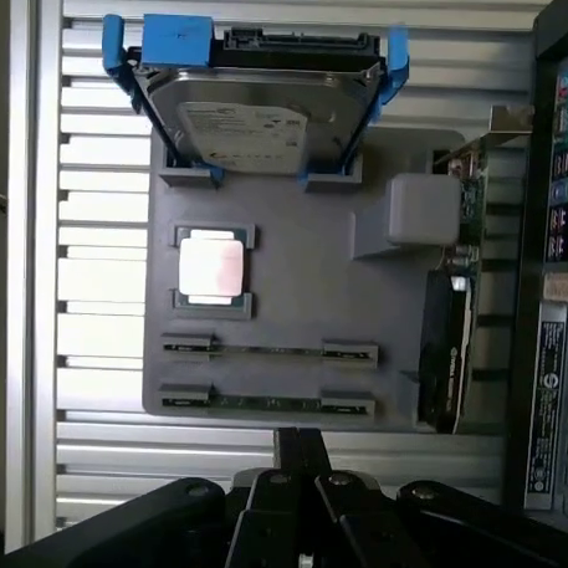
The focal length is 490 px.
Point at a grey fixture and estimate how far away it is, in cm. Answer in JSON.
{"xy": [298, 300], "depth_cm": 34.0}
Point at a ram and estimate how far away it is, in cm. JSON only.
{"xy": [264, 400], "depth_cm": 34.3}
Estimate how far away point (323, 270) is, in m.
0.339
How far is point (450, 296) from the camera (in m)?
0.267
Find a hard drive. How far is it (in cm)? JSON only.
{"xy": [255, 124], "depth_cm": 24.0}
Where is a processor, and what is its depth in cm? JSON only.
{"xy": [213, 264], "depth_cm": 32.6}
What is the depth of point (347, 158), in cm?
29.1
